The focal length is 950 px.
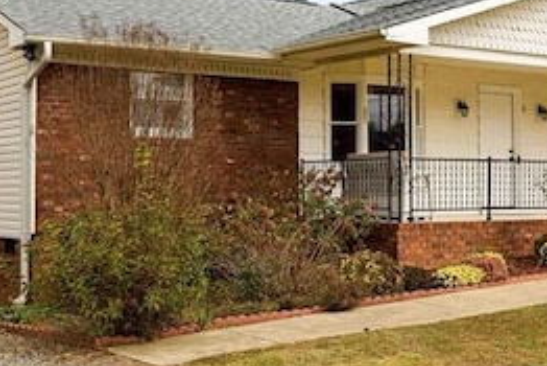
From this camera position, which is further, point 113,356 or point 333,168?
point 333,168

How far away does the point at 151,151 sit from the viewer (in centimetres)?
1071

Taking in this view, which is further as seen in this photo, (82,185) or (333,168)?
(333,168)

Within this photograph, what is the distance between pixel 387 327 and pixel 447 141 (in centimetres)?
670

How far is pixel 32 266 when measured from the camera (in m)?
12.5

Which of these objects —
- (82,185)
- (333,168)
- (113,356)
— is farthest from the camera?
(333,168)

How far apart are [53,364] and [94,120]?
3359mm

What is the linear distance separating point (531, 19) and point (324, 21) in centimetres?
387

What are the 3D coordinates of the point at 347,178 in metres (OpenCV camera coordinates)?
(1.19, -0.06, 15.29)

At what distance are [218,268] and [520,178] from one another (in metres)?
6.51

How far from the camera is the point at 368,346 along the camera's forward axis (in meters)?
9.26

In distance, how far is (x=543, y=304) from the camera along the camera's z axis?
37.3ft

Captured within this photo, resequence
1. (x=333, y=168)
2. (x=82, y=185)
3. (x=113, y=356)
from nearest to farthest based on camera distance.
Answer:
(x=113, y=356)
(x=82, y=185)
(x=333, y=168)

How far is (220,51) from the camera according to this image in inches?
544

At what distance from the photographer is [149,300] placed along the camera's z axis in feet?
31.4

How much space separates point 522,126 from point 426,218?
3662mm

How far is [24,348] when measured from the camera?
32.8 ft

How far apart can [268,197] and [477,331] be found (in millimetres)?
5562

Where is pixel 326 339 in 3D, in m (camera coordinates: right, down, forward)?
(0.55, 1.61, 9.67)

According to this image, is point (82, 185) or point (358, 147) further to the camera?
point (358, 147)

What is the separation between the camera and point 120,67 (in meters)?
12.3

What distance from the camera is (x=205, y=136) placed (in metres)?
13.0

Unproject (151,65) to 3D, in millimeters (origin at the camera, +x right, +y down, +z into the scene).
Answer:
(-1642, -1567, 12740)
